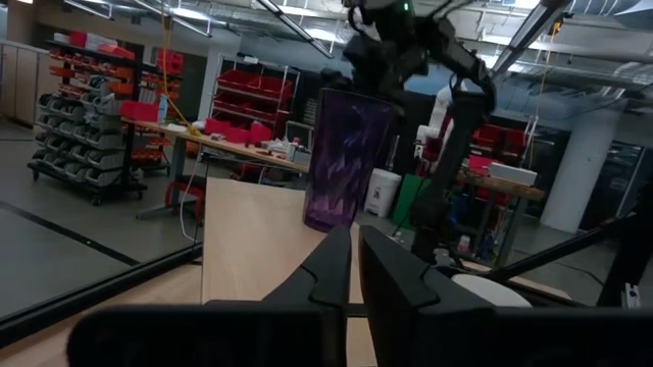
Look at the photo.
Input: The spot at pixel <137, 103> — depth? (in meters) Format: JSON
Output: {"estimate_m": 3.09}
Input: The spot at pixel <187, 21> and the spot at pixel <566, 91>: distance? (in meters) Format: JSON
Output: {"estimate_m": 5.76}
Input: For this image, is the spot at pixel <605, 122> less than 10 m away from the camera? Format: JSON
Output: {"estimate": true}
